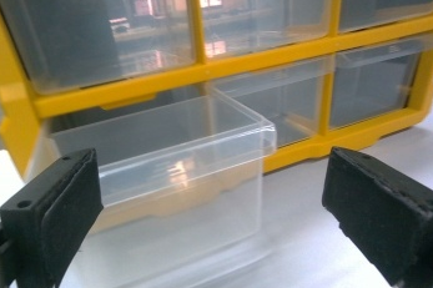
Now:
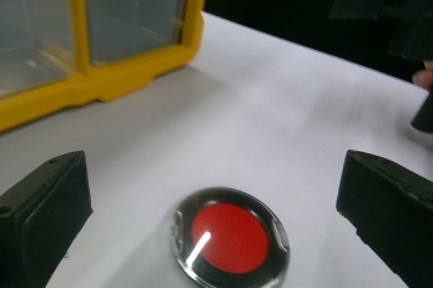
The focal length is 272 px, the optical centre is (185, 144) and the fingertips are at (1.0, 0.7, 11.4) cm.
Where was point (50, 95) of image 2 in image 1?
[298, 150]
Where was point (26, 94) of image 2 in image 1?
[282, 149]
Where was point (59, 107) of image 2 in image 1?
[301, 159]
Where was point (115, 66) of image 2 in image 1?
[346, 128]
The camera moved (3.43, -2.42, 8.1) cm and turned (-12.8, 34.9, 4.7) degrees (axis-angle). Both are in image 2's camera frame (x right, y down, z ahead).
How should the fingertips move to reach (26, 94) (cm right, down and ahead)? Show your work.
Match in image 1: (282, 149)
Lens distortion: small
Corrected for the turn = (282, 149) rotated by (12.8, -34.9, -4.7) degrees = (108, 85)
Parallax in x = 108 - 26 = 82 px
Pixels from centre = 108 - 185 = -77 px
Depth = (focal length * move right - pixels from centre * move ahead) / parallax = (272 * 3.43 - (-77) * 8.1) / 82 = (932.96 - (-623.7)) / 82 = 1556.66 / 82 = 19.0 cm
Right of the camera = (x - centre x) * depth / focal length = (26 - 185) * 19.0 / 272 = -11.1 cm
Down from the camera = (y - centre y) * depth / focal length = (94 - 144) * 19.0 / 272 = -3.5 cm
From the fingertips = (right, down, depth) - fingertips = (-11.1, -3.5, 19.0) - (1.0, 0.7, 11.4) = (-12.1, -4.2, 7.6) cm
If I closed now, would that point be between the fingertips? no
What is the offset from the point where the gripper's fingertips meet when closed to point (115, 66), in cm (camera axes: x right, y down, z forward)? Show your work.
Match in image 1: (346, 128)
Lens distortion: small
Corrected for the turn = (346, 128) rotated by (12.8, -34.9, -4.7) degrees = (163, 65)
Parallax in x = 163 - 115 = 48 px
Pixels from centre = 163 - 185 = -22 px
Depth = (focal length * move right - pixels from centre * move ahead) / parallax = (272 * 3.43 - (-22) * 8.1) / 48 = (932.96 - (-178.2)) / 48 = 1111.16 / 48 = 23.1 cm
Right of the camera = (x - centre x) * depth / focal length = (115 - 185) * 23.1 / 272 = -5.9 cm
Down from the camera = (y - centre y) * depth / focal length = (66 - 144) * 23.1 / 272 = -6.6 cm
From the fingertips = (right, down, depth) - fingertips = (-5.9, -6.6, 23.1) - (1.0, 0.7, 11.4) = (-6.9, -7.3, 11.7) cm
If I closed now, would that point be between the fingertips? no
